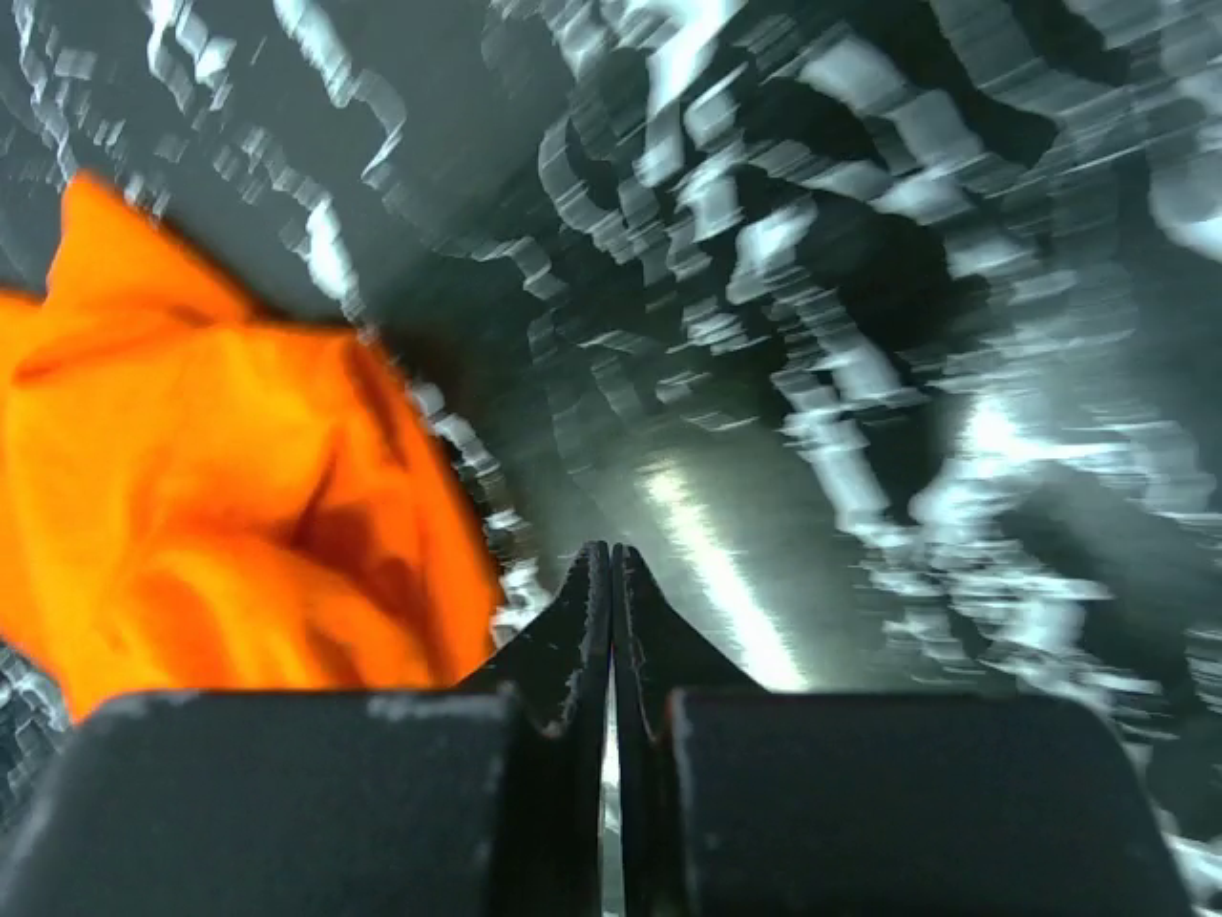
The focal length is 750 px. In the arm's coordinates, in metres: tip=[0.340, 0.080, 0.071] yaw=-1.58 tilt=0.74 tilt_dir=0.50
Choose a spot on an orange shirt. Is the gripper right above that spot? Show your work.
Orange shirt: at (235, 511)
Where the gripper would land: (706, 485)
Offset right in the picture ≈ -0.130 m
Offset up in the picture ≈ -0.009 m
Picture right, in the arm's axes = (cos(yaw), sin(yaw)) = (cos(-1.58), sin(-1.58)) = (-0.009, -1.000)
Picture up, in the arm's axes = (-sin(yaw), cos(yaw)) = (1.000, -0.009)
Move = offset right · picture right + offset up · picture up = -0.130 · (-0.009, -1.000) + (-0.009) · (1.000, -0.009) = (-0.008, 0.130) m
Goal = tip + move = (0.340, 0.080) + (-0.008, 0.130) = (0.332, 0.210) m
Distance to move = √((-0.008)² + 0.130²) = 0.130 m
Lined up (within 0.02 m)? 0.130 ≥ 0.02, so no
